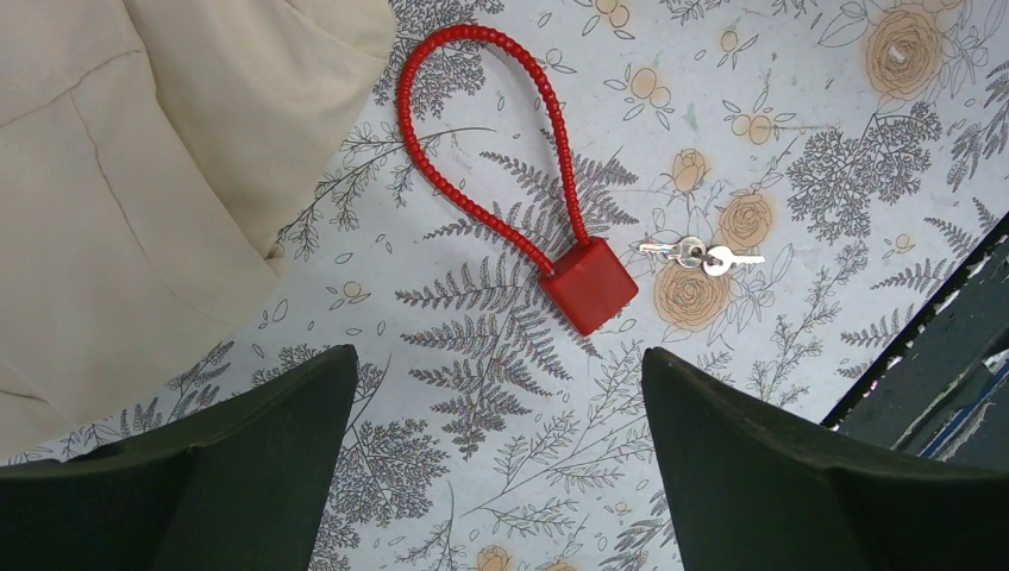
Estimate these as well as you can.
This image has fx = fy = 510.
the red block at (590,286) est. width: 3.2 centimetres.
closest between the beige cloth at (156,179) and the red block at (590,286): The beige cloth.
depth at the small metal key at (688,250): 24.2 centimetres.
